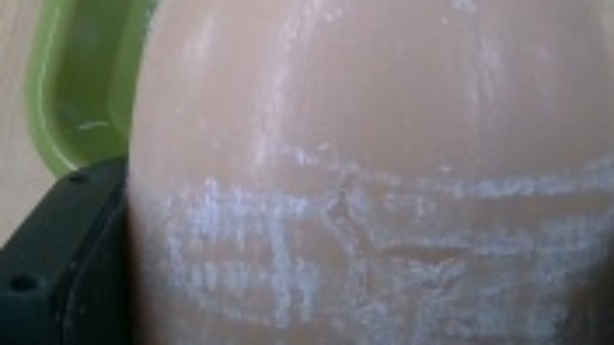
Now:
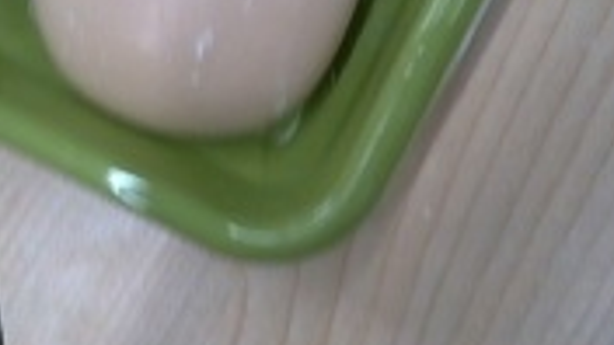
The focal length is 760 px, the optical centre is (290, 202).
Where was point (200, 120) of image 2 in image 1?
hidden
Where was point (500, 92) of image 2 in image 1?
hidden
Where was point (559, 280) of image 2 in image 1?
out of view
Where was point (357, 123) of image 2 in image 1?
hidden
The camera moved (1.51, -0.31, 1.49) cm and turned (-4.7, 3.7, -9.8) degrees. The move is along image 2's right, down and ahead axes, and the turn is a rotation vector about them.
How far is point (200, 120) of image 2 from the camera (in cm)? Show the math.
In image 1: hidden, so can't triangulate
Estimated depth ≈ 12.4 cm
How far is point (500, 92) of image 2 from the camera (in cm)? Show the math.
In image 1: hidden, so can't triangulate
Estimated depth ≈ 14.9 cm
